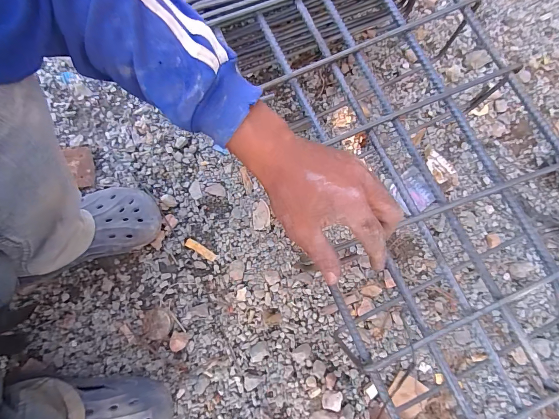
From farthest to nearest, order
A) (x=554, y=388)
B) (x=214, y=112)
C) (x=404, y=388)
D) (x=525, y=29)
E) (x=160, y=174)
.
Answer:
(x=525, y=29), (x=160, y=174), (x=404, y=388), (x=554, y=388), (x=214, y=112)

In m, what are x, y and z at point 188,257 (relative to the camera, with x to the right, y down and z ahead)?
(-0.156, 0.081, 0.554)

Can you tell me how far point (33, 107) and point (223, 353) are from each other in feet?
1.391

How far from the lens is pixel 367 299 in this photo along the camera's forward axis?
534mm

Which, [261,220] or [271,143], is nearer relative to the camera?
[271,143]

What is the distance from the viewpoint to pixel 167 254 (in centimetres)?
55.3

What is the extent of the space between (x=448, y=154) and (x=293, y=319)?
0.411 meters

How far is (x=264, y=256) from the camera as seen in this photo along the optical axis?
1.827 feet

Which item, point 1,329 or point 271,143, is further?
point 1,329

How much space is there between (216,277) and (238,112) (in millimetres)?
360

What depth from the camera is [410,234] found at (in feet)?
1.869

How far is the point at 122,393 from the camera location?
45.3cm

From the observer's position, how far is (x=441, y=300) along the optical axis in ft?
1.781

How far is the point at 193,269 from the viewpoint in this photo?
55.1cm

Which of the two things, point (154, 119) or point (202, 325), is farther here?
point (154, 119)

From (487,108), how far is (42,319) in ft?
2.815

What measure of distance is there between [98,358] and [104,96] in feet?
1.507

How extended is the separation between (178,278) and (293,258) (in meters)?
0.198

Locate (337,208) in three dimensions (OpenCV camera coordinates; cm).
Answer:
(4.6, -0.1, 25.3)

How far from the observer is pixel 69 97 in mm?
600

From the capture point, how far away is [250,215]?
565 millimetres

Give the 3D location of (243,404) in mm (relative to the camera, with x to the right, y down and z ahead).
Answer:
(-55, 302, 504)

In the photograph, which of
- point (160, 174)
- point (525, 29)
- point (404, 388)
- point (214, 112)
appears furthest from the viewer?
point (525, 29)
